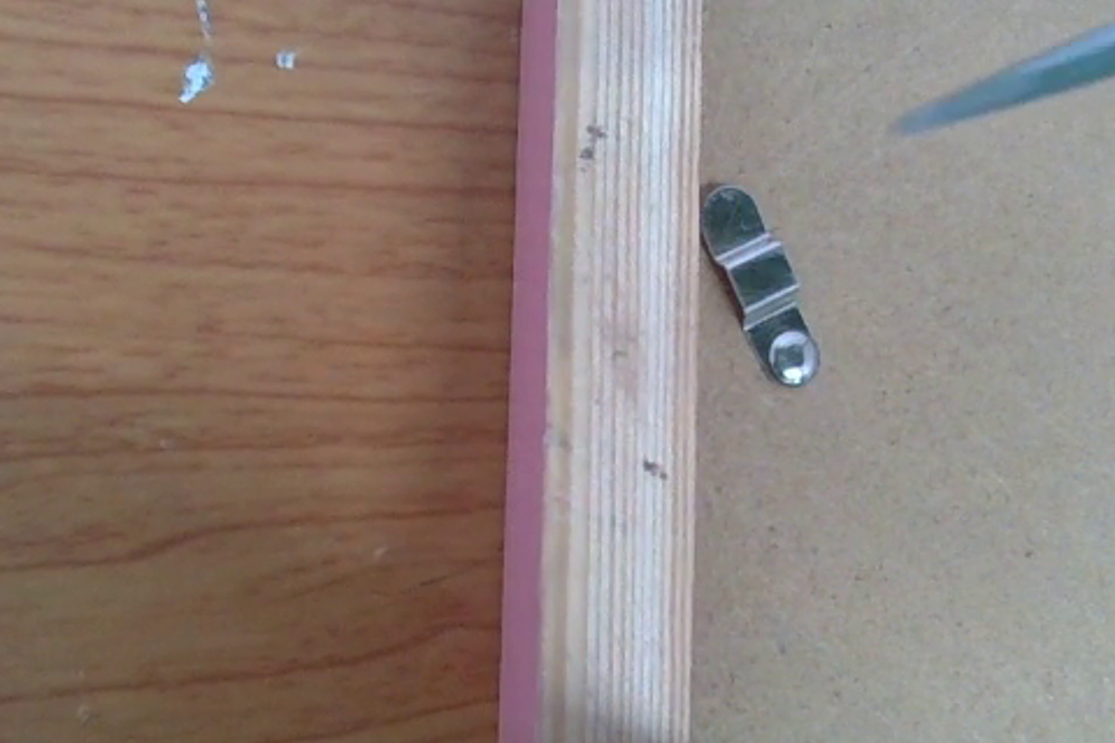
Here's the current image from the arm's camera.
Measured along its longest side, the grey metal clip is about 0.025 metres.
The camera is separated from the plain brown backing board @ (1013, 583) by 0.115 metres.
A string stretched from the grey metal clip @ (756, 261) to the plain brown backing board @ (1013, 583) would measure 0.053 metres.
